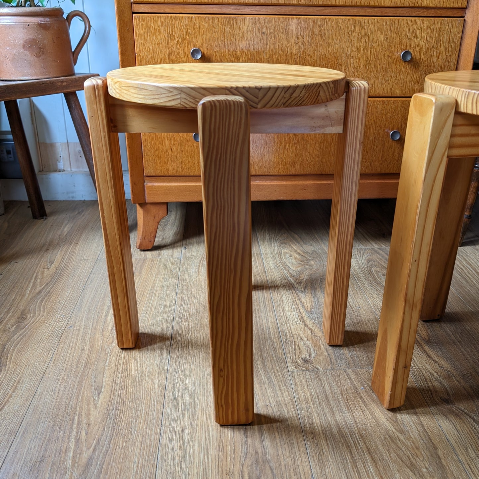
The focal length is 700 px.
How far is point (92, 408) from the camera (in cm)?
105.6
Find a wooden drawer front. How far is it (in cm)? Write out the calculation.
Position in the image: (311, 45)
Opposite edges: (136, 33), (457, 52)
Size in the image = √((457 − 136)² + (52 − 33)²) = 322 px
Physical size ≈ 60.8 cm
Depth = focal length × physical size / size in the image = 700 × 60.8 / 322 = 132.2 cm
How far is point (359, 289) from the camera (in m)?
1.346
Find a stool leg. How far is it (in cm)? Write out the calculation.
Position in the image: (229, 252)
Opposite edges: (222, 96), (234, 422)
Size in the image = √((234 − 222)² + (422 − 96)²) = 326 px
Physical size ≈ 43.6 cm
Depth = focal length × physical size / size in the image = 700 × 43.6 / 326 = 93.6 cm
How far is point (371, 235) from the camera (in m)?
1.578
